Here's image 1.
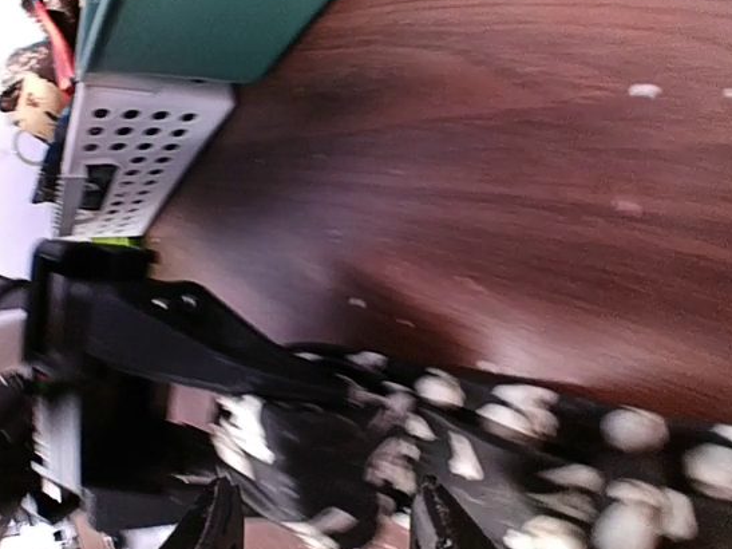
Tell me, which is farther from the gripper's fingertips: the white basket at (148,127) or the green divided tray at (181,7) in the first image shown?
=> The white basket.
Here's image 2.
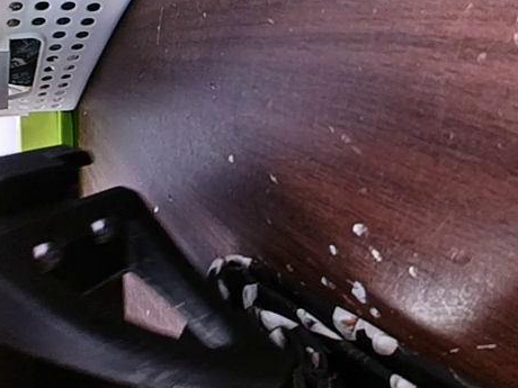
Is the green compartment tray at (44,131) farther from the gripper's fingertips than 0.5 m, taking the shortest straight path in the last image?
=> No.
